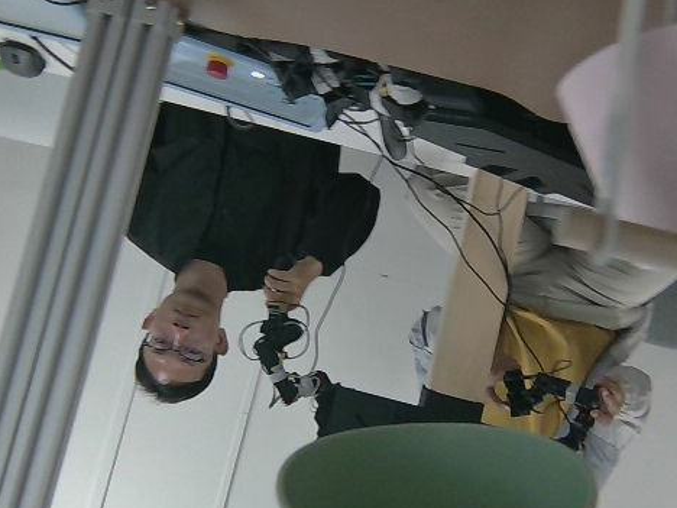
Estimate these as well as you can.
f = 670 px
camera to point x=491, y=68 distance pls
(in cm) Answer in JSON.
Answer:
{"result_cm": 52.6}
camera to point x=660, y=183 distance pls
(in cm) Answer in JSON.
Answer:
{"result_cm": 27.7}
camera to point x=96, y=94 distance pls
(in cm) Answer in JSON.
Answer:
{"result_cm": 57.6}
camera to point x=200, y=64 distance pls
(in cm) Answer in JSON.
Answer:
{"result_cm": 78.1}
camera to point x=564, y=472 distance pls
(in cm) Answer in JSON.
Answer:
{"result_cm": 15.1}
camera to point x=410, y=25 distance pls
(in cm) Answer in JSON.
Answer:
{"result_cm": 48.7}
